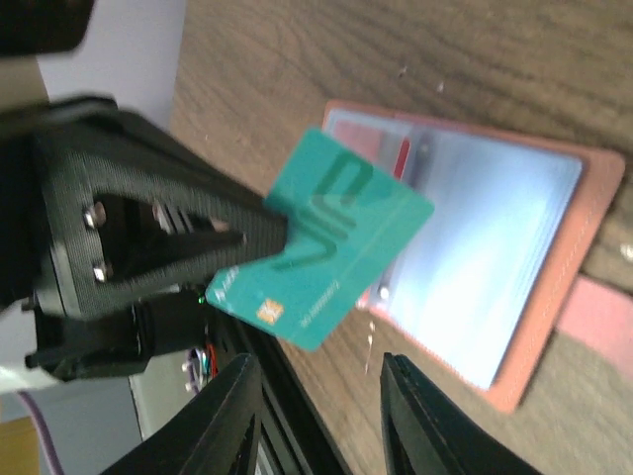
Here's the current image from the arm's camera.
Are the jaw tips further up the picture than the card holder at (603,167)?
No.
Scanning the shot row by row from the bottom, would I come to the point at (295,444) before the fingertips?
Yes.
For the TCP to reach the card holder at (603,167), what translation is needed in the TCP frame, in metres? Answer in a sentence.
To touch the card holder at (603,167), the robot must shift its gripper 0.093 m to the right, 0.039 m up and 0.053 m forward.
